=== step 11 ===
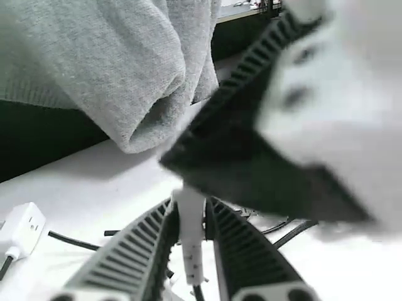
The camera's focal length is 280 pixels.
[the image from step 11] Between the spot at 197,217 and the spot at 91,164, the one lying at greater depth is the spot at 91,164.
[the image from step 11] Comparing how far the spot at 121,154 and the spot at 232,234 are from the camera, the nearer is the spot at 232,234.
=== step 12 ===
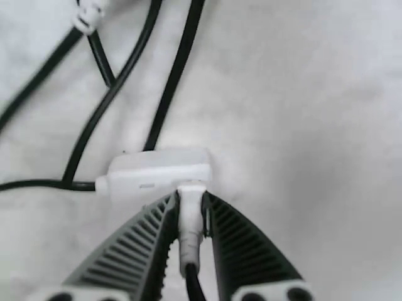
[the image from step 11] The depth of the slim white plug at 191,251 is 4.8 inches.
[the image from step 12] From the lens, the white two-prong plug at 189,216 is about 4.9 inches away.
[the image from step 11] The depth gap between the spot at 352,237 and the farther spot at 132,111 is 3.6 inches.
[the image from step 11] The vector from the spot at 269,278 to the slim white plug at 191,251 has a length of 1.9 inches.
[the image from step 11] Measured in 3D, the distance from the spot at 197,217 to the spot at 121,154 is 9.5 inches.
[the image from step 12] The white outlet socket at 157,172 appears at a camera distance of 5.4 inches.
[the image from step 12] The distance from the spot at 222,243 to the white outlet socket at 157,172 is 2.0 inches.
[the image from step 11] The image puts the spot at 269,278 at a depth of 3.2 inches.
